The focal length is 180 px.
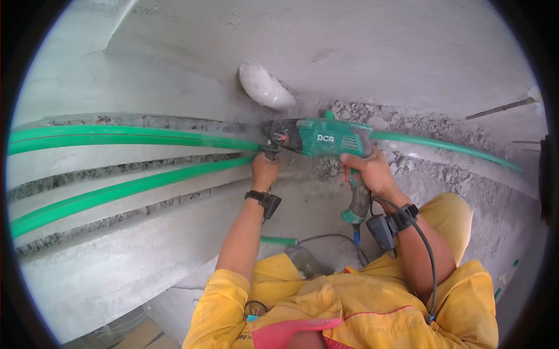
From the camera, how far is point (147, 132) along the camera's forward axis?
0.767ft

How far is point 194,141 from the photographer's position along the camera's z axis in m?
0.304

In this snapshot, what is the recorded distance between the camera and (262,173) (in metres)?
0.465

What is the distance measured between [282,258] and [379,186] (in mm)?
383

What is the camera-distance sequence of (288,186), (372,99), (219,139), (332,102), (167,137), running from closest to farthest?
(167,137), (219,139), (372,99), (332,102), (288,186)

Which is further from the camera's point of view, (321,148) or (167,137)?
(321,148)

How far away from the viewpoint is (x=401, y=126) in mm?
503

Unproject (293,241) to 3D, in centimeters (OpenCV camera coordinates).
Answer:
(5.5, 24.2, 67.9)

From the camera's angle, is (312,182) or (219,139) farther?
(312,182)

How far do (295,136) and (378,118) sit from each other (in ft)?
1.048

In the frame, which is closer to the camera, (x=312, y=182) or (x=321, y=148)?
(x=321, y=148)

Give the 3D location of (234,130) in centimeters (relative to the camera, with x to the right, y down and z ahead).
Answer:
(-15.4, -17.2, 59.3)

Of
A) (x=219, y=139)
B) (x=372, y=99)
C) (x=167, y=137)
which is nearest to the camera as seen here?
(x=167, y=137)

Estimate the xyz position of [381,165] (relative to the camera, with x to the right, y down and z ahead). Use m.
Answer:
(0.180, -0.026, 0.277)

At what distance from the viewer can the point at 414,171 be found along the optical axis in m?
0.513

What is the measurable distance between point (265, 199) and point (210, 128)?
0.924ft

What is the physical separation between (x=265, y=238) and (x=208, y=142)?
0.546 meters

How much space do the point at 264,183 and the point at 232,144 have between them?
5.06 inches

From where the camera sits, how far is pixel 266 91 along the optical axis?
401 millimetres

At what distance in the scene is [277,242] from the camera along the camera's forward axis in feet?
2.361

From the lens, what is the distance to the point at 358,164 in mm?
294

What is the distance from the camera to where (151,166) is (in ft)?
1.116

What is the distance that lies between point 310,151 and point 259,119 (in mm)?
302
